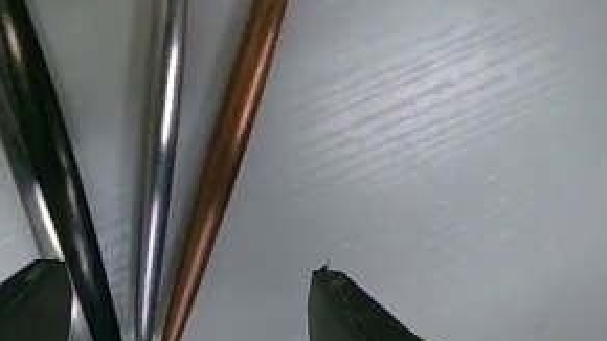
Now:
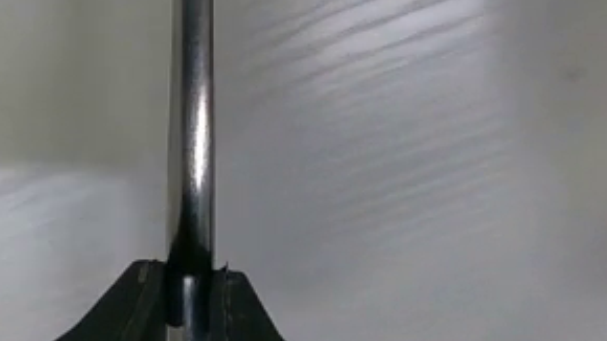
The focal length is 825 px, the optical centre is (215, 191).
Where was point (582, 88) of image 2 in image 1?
out of view
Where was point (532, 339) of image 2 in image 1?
out of view
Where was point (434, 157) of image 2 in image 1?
out of view
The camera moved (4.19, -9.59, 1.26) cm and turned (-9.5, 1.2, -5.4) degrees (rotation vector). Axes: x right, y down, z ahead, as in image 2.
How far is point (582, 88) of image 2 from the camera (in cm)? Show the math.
In image 1: out of view, so can't triangulate
Depth by eye: about 18.4 cm
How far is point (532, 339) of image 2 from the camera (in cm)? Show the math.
In image 1: out of view, so can't triangulate
Depth by eye: about 22.2 cm
